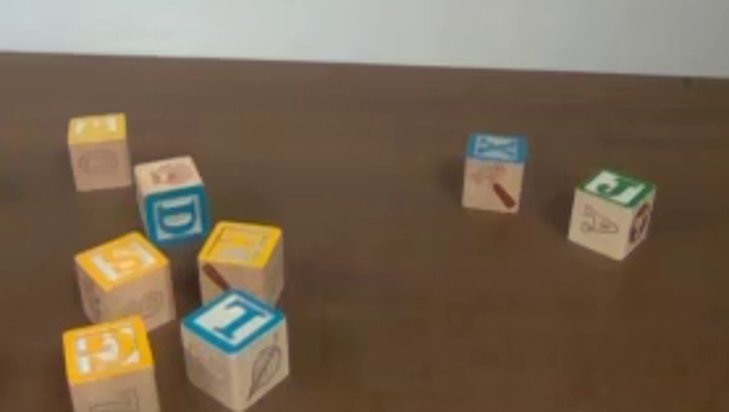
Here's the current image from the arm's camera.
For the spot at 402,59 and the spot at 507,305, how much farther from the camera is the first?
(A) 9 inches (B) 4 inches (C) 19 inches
(A)
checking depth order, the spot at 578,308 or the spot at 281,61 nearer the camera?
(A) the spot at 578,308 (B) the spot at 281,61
(A)
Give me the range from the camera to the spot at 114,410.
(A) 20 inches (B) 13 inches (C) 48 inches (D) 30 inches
(B)
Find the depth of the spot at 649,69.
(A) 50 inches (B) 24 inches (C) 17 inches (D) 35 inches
(B)
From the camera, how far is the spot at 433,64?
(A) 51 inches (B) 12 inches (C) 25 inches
(C)
